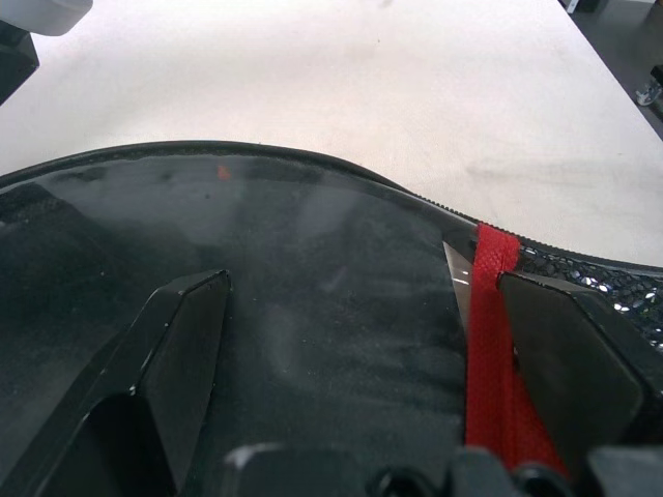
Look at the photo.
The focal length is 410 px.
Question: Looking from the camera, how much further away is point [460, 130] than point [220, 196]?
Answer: around 5.7 cm

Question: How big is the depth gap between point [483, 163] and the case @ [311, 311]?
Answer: around 6.3 cm

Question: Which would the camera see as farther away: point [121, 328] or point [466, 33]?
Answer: point [466, 33]

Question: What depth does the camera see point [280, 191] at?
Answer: around 12.5 cm

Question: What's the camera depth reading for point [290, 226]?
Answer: around 11.9 cm

